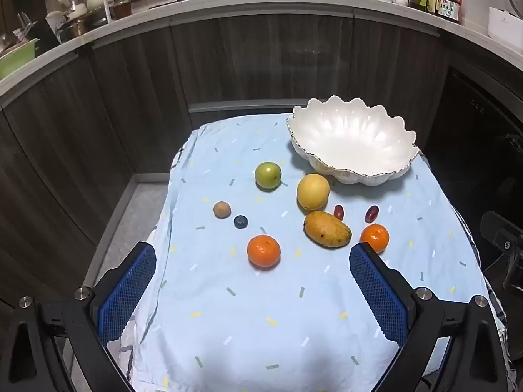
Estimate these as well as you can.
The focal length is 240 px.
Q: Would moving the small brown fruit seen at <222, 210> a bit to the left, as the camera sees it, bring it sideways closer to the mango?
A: no
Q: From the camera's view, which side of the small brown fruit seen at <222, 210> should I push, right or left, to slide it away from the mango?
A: right
